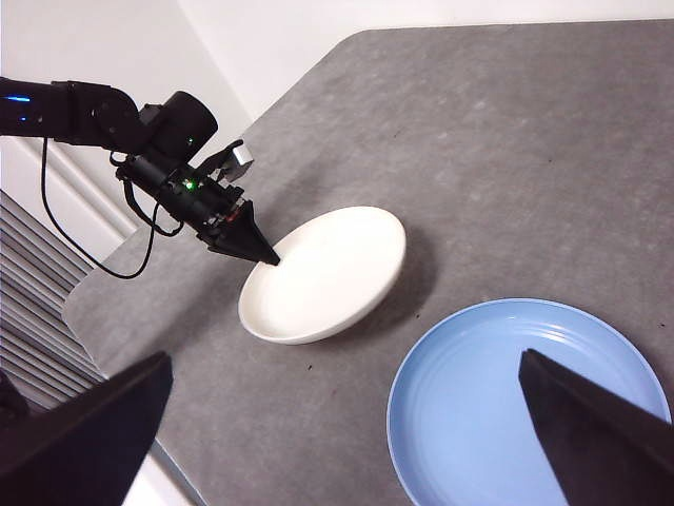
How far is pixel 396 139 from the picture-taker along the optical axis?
674 mm

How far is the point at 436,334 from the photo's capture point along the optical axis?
1.387 ft

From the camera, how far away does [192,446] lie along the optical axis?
0.482m

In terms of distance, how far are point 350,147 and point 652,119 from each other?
379 mm

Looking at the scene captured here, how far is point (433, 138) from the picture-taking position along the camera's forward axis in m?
0.640

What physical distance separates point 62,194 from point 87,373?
572mm

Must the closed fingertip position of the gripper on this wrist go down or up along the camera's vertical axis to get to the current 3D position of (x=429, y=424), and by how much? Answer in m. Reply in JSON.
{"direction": "down", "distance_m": 0.112}

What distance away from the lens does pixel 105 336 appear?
25.63 inches

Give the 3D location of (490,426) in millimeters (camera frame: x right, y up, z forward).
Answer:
(113, -137, 373)

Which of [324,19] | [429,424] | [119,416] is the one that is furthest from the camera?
[324,19]

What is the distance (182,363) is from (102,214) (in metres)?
0.965

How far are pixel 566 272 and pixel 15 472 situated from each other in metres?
0.443

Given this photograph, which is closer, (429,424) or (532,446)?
(532,446)

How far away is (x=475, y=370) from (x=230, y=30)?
1.165m

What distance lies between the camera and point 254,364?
20.35 inches

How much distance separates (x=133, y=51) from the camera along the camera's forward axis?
4.140ft

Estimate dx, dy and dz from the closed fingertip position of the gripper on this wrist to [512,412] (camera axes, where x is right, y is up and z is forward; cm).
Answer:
(12.9, -9.6, 24.9)

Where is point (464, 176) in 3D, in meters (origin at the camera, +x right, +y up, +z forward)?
(0.143, 0.090, 0.570)

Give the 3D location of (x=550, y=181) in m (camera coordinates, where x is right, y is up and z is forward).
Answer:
(0.220, 0.075, 0.511)

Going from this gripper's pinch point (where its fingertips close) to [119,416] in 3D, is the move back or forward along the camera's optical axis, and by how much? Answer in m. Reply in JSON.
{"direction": "back", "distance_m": 0.024}

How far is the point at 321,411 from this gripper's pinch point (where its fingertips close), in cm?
34.6

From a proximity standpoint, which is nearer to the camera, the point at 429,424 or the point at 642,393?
the point at 642,393

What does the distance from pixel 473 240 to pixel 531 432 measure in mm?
205

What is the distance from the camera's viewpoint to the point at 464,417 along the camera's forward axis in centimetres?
38.4

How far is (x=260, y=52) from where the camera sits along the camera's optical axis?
4.070 feet

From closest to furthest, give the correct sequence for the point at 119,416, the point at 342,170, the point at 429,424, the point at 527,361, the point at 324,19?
the point at 119,416, the point at 527,361, the point at 429,424, the point at 342,170, the point at 324,19

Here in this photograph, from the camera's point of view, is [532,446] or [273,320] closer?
[532,446]
